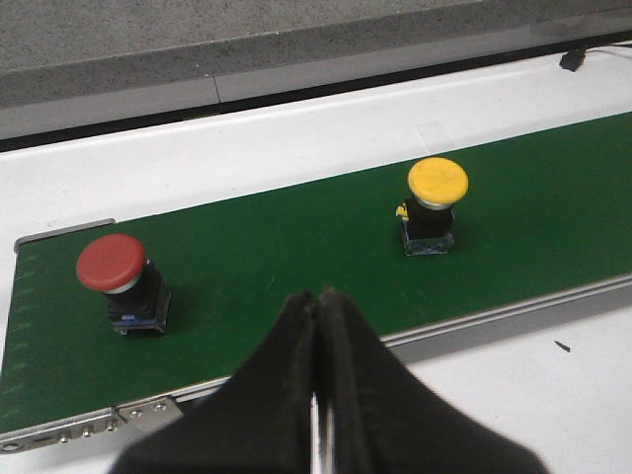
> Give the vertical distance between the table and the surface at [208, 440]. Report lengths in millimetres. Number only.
315
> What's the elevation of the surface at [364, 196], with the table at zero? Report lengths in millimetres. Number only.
70
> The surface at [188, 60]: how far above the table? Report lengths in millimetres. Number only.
79
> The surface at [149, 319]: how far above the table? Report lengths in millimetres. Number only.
91
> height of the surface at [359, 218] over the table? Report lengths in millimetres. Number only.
69
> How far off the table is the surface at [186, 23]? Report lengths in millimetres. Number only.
97
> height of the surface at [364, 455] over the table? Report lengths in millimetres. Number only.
312
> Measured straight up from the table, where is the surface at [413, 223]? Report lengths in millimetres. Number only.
98
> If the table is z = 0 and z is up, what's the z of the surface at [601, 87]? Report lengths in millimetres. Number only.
0
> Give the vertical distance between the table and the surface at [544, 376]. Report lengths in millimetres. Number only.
0
